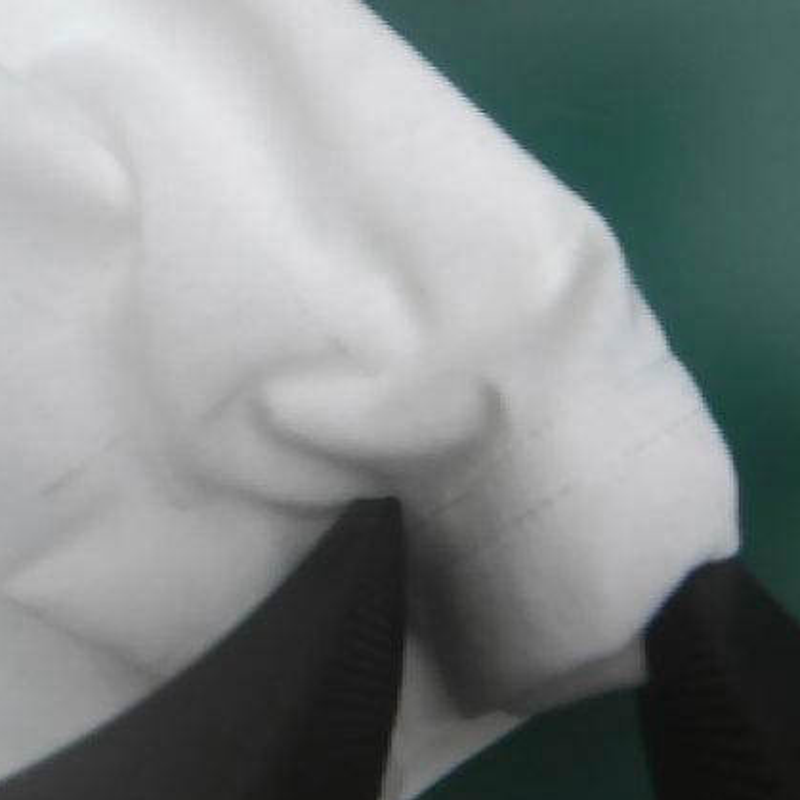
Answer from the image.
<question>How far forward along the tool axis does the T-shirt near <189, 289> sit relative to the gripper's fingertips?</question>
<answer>Roughly 0.7 cm</answer>
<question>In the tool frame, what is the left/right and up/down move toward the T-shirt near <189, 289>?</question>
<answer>4.1 cm left, 3.6 cm up</answer>
